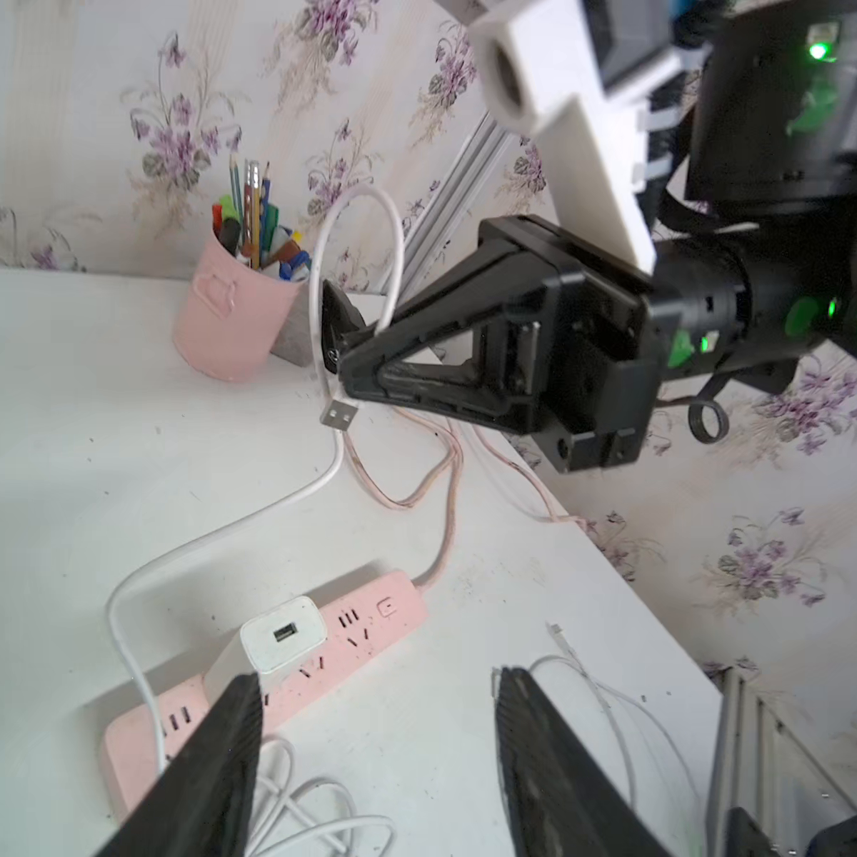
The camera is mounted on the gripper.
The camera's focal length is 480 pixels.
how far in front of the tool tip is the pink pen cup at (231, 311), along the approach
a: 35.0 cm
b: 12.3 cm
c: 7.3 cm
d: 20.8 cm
a: 35.0 cm

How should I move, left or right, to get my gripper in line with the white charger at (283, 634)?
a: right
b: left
b: left

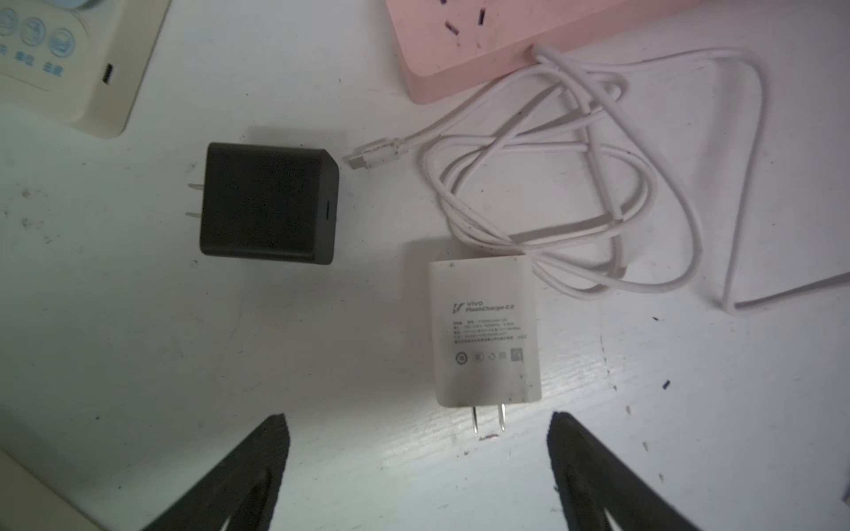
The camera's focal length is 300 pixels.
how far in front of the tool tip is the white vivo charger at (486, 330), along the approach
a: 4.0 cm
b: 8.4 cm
a: 4.0 cm

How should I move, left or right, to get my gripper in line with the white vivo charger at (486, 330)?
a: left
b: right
b: right

